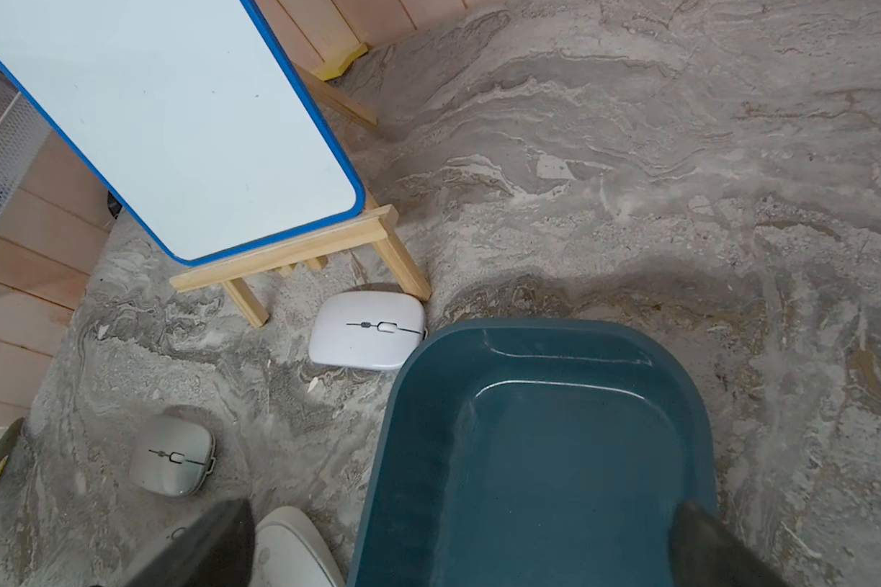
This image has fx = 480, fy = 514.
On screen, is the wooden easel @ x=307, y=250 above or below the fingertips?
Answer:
above
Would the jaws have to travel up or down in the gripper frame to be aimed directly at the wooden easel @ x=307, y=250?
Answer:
down
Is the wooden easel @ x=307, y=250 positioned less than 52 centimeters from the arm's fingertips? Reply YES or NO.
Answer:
YES
